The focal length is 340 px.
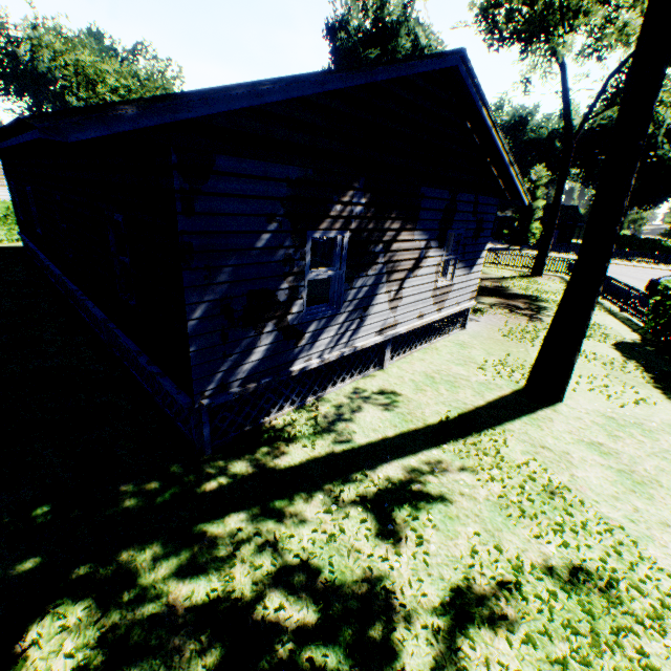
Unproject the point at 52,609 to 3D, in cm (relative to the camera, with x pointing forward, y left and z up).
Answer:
(343, 289, -280)

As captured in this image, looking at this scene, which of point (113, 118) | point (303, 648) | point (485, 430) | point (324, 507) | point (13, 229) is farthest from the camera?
point (13, 229)

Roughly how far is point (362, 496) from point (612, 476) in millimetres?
4561

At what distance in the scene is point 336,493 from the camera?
5066 mm

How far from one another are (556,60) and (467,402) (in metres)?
24.8

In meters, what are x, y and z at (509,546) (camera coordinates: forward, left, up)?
(4.49, -2.32, -2.83)

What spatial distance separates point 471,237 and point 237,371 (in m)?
8.22

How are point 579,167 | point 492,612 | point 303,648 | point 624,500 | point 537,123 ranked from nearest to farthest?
point 303,648 → point 492,612 → point 624,500 → point 579,167 → point 537,123

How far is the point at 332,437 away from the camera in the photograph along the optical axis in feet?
20.4

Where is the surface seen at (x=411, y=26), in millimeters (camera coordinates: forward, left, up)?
(50188, -11371, 46188)

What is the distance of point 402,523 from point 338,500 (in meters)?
0.94

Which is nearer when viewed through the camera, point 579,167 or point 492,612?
point 492,612

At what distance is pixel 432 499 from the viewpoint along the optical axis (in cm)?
509

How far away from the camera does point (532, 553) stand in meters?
4.43

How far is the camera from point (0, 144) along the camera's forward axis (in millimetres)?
4562

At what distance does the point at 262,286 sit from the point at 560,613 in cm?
554

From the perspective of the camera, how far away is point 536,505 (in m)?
5.15

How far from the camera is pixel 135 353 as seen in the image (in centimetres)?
639

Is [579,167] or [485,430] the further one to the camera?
[579,167]

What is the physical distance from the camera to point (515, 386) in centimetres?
864

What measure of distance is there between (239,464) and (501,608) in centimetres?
393

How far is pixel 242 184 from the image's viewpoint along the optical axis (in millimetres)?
4504

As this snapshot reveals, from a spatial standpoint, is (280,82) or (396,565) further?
(396,565)
